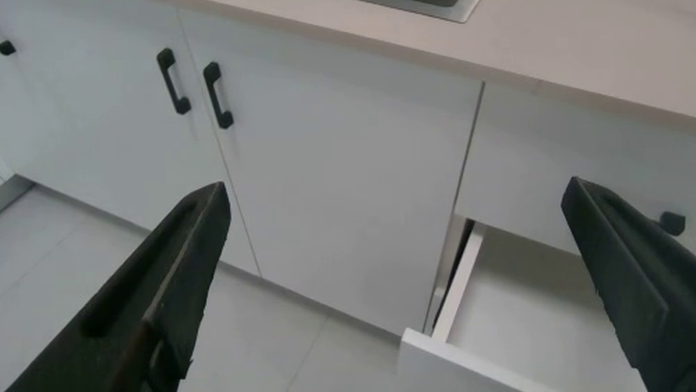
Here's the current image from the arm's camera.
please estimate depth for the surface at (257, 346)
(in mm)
approximately 964 mm
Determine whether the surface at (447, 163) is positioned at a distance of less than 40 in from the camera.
yes
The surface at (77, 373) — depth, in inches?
approximately 2.8 in
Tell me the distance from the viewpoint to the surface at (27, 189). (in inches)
approximately 49.2 in
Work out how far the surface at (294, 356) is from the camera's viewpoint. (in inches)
approximately 37.4 in
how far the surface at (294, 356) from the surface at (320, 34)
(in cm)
approximately 70.6 cm
